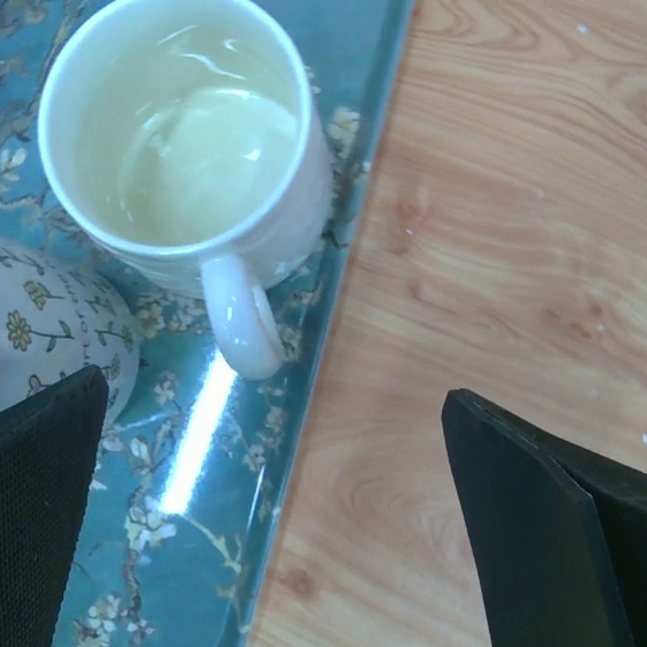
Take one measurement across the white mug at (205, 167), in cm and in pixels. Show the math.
Physical size ≈ 8.4 cm
Endpoints: (122, 259), (302, 63)
Size in the image = √((302 - 122)² + (259 - 63)²) = 266 px
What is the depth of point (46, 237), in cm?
27.9
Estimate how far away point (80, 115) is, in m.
0.21
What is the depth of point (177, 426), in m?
0.27
